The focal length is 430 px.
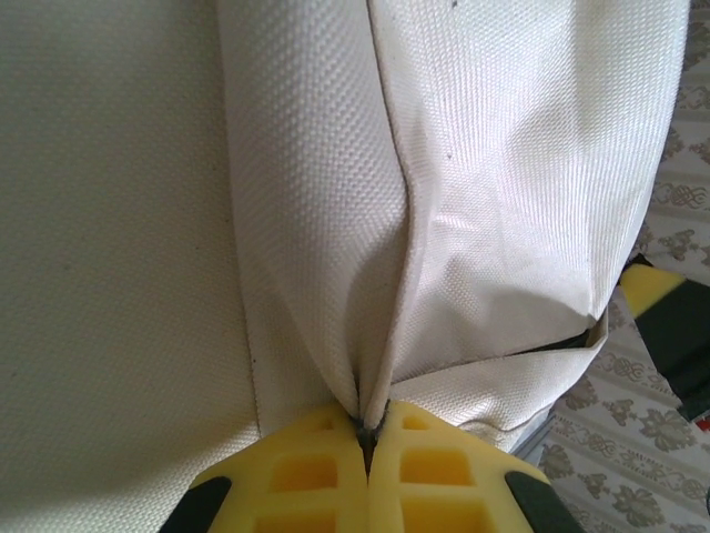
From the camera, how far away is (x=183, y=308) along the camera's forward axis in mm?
93

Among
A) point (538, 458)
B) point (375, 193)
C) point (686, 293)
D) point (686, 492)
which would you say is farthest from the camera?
point (538, 458)

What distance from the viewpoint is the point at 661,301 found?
0.248 metres

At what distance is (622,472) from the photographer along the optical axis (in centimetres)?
70.0

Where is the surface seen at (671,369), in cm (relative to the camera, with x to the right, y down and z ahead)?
(17.5, 5.7, 23.9)

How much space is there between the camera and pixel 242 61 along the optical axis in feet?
0.241

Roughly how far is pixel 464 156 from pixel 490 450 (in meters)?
0.080

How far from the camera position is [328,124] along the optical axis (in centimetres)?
7.7

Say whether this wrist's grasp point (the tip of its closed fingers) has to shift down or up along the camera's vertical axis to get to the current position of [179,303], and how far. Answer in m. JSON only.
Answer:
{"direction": "up", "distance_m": 0.027}

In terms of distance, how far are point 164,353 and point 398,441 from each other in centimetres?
5.4

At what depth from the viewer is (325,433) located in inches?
3.02

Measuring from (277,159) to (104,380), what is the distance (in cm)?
5.8

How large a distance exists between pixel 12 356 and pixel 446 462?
0.264 feet

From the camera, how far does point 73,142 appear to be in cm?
7.6

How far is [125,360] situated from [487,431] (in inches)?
4.27

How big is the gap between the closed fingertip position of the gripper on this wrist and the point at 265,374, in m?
0.026

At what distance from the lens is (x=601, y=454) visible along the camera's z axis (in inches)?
28.35

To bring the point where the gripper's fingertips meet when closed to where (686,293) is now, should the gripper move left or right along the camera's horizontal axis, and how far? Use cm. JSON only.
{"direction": "right", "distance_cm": 18.3}

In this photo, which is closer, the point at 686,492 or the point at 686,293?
the point at 686,293

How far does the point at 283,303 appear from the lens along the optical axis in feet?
0.303

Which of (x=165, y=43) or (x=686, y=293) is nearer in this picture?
(x=165, y=43)

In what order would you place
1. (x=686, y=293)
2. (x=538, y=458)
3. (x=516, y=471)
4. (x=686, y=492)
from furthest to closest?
(x=538, y=458) > (x=686, y=492) > (x=686, y=293) > (x=516, y=471)

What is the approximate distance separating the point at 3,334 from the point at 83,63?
0.050 metres

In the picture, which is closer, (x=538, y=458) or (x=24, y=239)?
(x=24, y=239)

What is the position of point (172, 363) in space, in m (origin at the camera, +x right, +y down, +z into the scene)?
(-0.041, 0.021, 0.095)

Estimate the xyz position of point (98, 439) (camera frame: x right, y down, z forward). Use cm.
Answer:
(-5.5, 3.6, 9.0)

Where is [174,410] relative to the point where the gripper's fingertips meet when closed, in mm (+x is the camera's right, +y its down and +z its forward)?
(-44, -2, 4)
